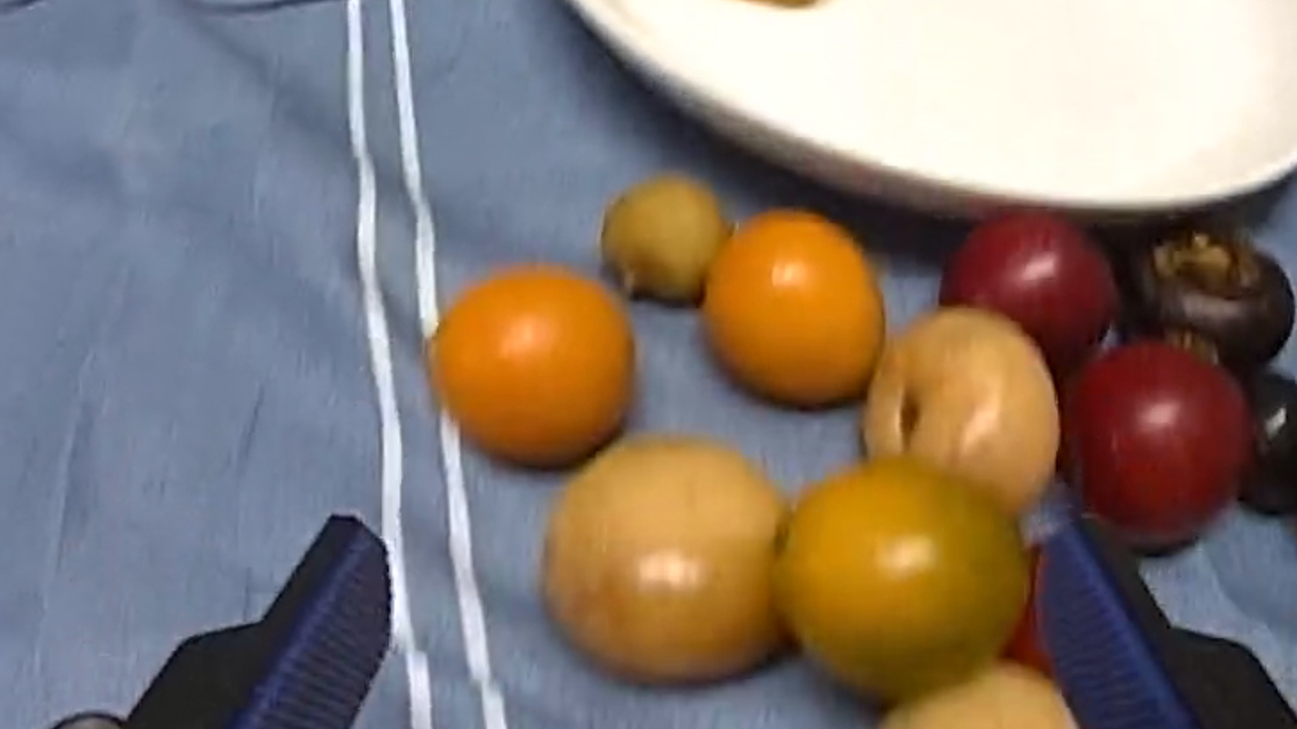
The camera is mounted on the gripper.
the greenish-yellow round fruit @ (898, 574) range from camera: 6 in
